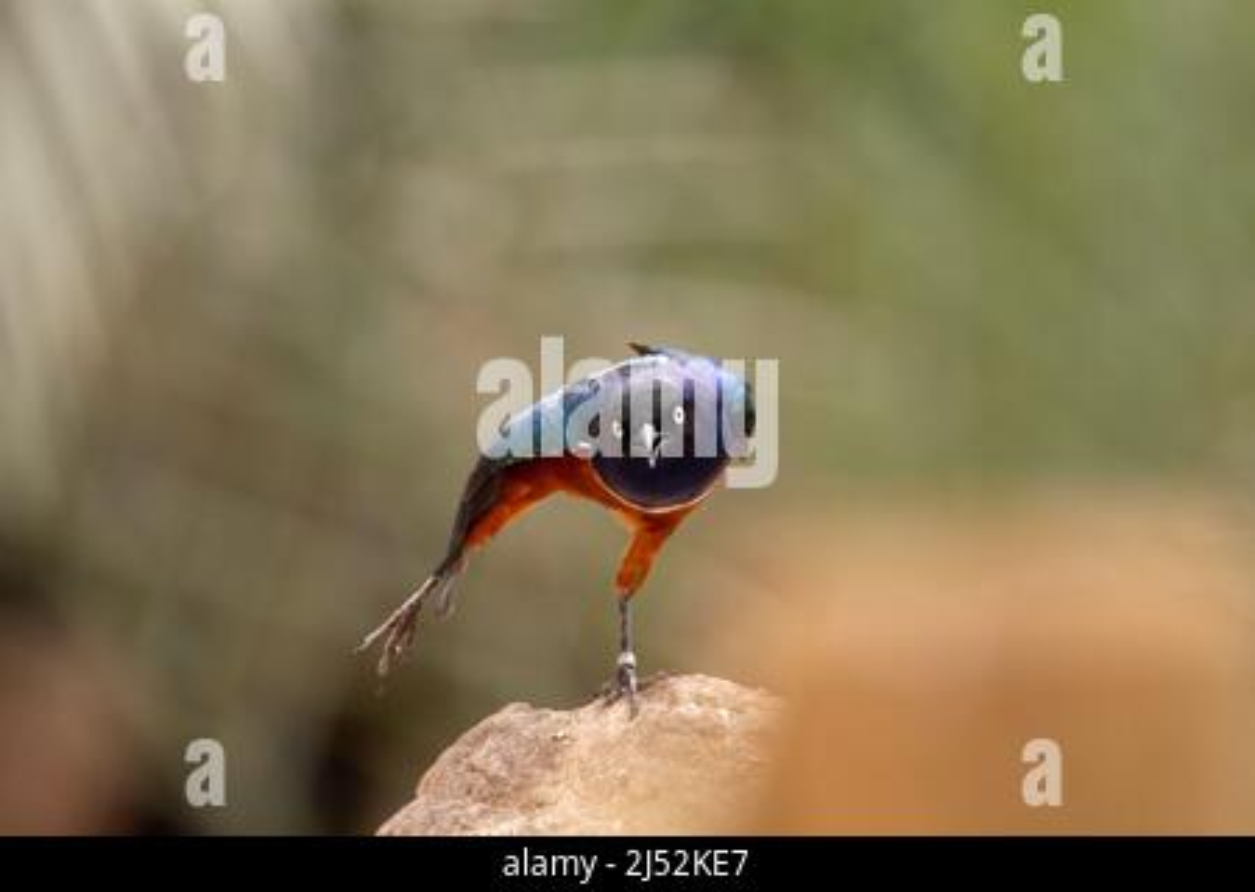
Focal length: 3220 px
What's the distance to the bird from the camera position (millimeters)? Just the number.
897

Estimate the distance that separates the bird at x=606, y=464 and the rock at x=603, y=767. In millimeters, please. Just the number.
96

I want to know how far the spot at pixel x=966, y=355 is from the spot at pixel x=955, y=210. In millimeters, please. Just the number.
68

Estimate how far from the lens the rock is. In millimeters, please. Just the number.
934

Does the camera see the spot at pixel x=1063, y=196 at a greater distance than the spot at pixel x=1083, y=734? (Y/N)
Y.

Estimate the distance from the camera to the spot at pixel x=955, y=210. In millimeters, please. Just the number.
1259

